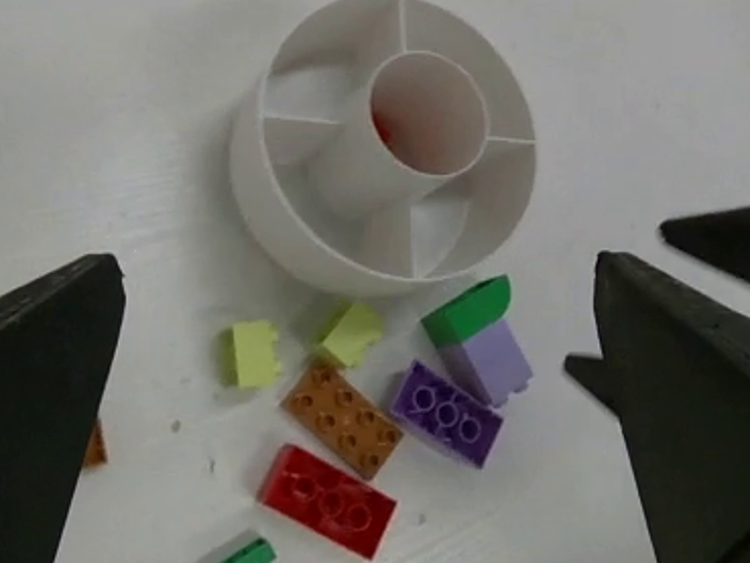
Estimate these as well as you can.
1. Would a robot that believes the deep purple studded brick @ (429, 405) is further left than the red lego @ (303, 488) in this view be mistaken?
yes
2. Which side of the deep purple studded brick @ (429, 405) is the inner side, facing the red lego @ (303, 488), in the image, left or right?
left
